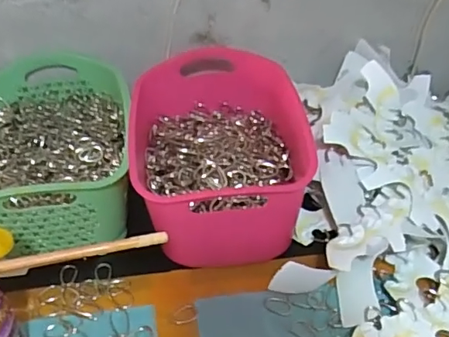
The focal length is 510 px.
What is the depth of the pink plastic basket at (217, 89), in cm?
63.4
